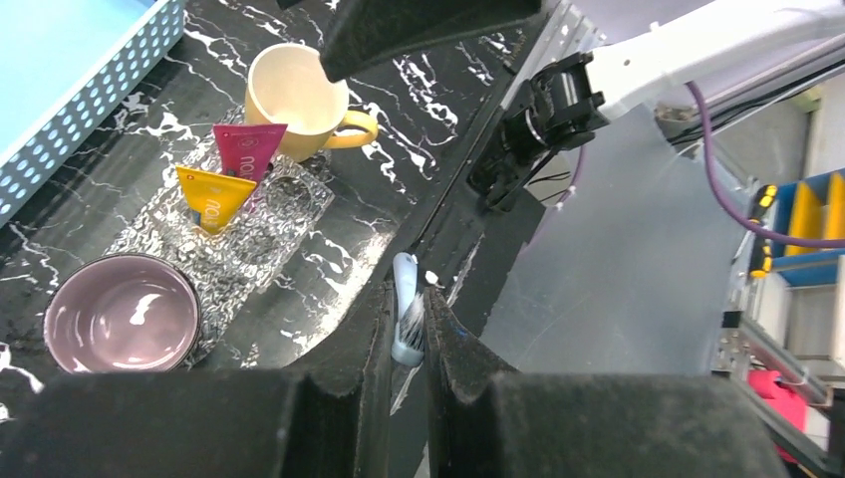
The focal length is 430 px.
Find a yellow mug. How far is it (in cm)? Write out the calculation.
Position in the image: (294, 99)
Edge pixels: (256, 58), (336, 147)
Apparent size = √((336 - 256)² + (147 - 58)²) = 120 px
Real size ≈ 10.6 cm
Distance from the camera = focal length · real size / apparent size = 430 · 10.6 / 120 = 38.0 cm
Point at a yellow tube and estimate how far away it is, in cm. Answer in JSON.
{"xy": [218, 193], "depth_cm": 28.5}
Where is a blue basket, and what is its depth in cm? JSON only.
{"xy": [86, 45], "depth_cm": 38.2}
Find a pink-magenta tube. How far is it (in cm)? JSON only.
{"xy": [247, 143], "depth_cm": 29.5}
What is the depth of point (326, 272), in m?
0.436
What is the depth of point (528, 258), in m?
0.551
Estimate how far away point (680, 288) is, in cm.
66.9
